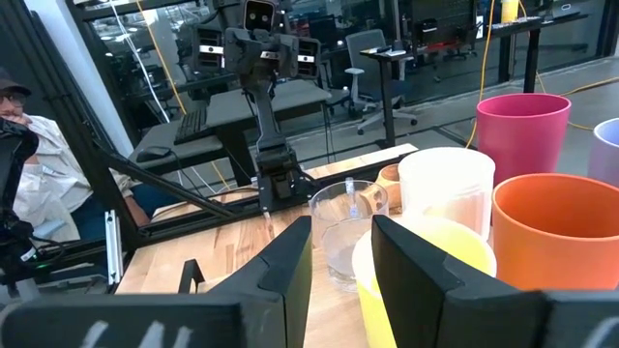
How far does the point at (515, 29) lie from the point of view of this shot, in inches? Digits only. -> 92.5
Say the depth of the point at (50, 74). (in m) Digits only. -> 0.565
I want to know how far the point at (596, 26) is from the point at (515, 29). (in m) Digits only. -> 2.698
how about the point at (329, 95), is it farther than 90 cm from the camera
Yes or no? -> Yes
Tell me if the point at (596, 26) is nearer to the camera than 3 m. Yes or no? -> No
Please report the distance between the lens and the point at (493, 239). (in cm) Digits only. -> 22.4
